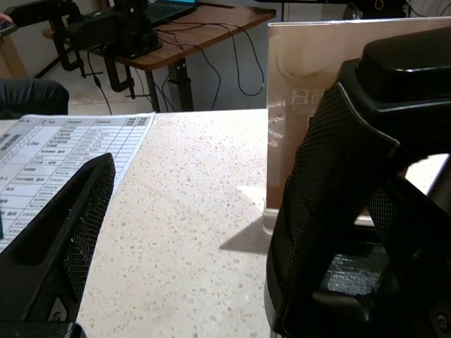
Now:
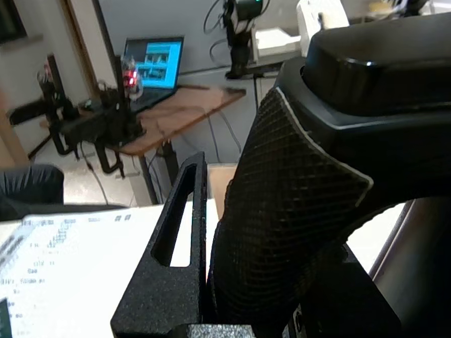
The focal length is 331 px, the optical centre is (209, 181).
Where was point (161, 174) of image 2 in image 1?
[172, 101]
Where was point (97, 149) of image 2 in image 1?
[106, 62]
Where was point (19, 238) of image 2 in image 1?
[15, 135]
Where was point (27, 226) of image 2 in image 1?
[24, 124]
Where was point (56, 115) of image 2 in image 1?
[62, 22]
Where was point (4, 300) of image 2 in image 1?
out of view
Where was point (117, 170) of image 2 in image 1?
[127, 89]
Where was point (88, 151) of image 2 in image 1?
[97, 67]
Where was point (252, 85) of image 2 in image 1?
[280, 8]
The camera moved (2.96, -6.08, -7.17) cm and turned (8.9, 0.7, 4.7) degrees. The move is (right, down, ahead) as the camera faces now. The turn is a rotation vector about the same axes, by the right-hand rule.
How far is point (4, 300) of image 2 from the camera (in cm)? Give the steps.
Same point in image 1: out of view, so can't triangulate
Depth by eye ≈ 40.4 cm
